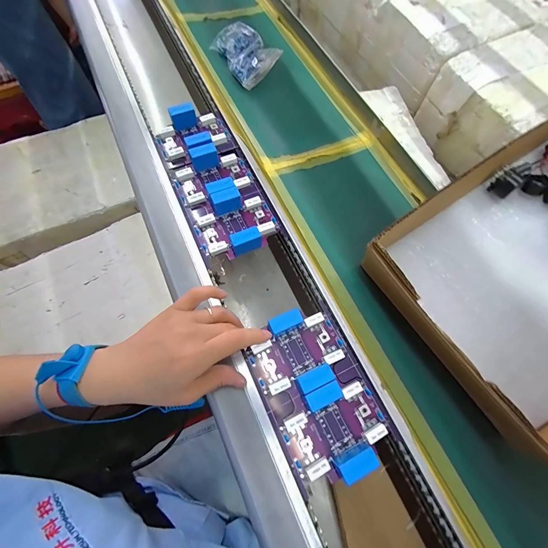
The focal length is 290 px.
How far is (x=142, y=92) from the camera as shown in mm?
1447

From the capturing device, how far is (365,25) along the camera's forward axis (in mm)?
553

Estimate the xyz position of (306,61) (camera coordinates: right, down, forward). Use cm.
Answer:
(6.1, -40.0, 53.7)

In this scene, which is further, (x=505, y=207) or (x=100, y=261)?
(x=100, y=261)

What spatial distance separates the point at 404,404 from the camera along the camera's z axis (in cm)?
29.1

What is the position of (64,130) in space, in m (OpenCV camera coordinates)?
(-0.531, -0.362, 0.722)

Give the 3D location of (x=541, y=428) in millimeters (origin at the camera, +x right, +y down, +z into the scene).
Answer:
(252, 145, 268)

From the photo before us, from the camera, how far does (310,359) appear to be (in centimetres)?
31.3

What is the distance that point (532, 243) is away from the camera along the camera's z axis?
0.320 m

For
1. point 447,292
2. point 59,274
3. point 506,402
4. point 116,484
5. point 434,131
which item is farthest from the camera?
point 59,274

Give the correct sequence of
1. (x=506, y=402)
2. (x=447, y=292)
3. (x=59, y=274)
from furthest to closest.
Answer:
(x=59, y=274) → (x=447, y=292) → (x=506, y=402)

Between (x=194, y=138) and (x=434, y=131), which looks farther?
(x=434, y=131)

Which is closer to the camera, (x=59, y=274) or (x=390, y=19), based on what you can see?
(x=390, y=19)

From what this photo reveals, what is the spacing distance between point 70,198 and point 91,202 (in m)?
0.053

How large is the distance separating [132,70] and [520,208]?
1.616 metres

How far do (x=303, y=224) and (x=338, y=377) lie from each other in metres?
0.184

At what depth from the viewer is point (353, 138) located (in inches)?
17.27

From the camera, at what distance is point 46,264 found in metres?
0.593

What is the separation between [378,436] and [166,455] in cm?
30.1

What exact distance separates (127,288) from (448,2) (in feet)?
2.551

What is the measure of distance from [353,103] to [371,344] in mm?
379

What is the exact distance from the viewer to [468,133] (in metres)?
0.438

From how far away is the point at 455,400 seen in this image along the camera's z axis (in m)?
0.280
